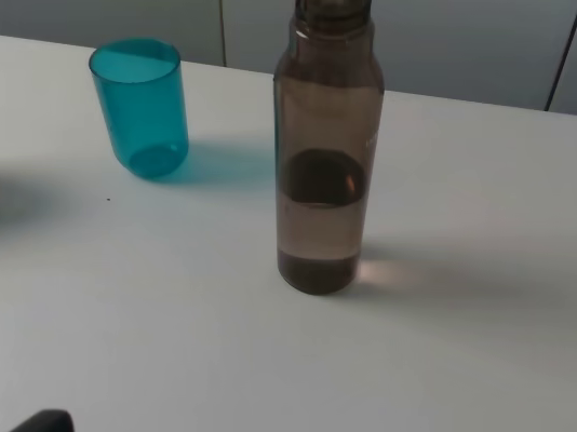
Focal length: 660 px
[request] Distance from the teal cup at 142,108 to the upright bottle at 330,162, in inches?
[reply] It comes to 7.9 inches.
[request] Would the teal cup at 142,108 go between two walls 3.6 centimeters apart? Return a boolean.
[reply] False
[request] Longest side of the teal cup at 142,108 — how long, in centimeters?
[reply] Around 11.5 centimeters, longest side.
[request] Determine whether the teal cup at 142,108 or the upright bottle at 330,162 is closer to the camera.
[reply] Going with the upright bottle.
